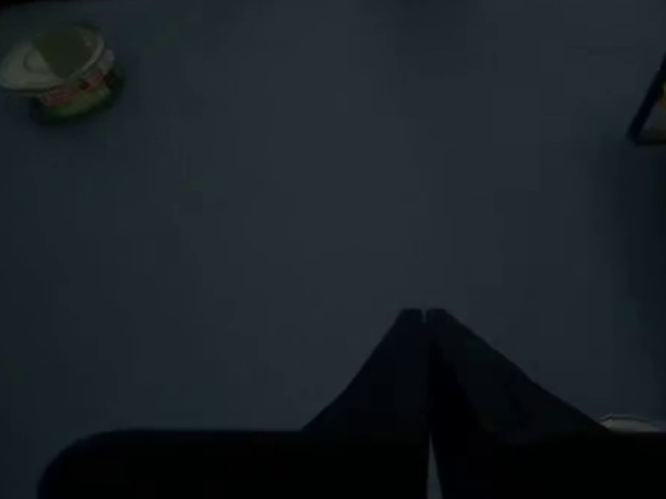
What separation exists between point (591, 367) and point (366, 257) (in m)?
0.138

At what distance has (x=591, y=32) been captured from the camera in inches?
15.46

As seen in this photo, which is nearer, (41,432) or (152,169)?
(41,432)

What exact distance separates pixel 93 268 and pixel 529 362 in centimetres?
26.7

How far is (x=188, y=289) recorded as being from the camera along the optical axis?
0.302m

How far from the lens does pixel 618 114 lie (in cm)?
33.7

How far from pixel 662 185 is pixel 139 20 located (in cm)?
47.1

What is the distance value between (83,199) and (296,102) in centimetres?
16.8

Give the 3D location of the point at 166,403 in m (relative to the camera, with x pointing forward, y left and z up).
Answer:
(0.264, 0.087, -0.081)

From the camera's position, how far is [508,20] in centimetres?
41.5

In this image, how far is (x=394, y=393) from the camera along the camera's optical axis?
66mm

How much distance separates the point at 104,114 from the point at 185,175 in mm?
107

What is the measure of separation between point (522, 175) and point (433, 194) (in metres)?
0.062

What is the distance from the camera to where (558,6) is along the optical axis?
418mm

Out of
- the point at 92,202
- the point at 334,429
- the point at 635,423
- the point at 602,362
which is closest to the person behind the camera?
the point at 334,429

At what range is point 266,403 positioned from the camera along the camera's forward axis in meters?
0.257

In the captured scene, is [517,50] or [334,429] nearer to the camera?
[334,429]

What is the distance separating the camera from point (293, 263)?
0.302m

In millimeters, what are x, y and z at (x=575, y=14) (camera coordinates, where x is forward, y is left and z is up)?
(408, -212, 206)

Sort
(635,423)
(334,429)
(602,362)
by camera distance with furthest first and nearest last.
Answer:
(602,362)
(635,423)
(334,429)

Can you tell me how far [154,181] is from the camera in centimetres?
35.6

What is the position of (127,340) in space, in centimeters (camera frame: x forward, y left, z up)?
(28.8, 11.6, -5.2)

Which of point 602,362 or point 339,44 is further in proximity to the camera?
point 339,44
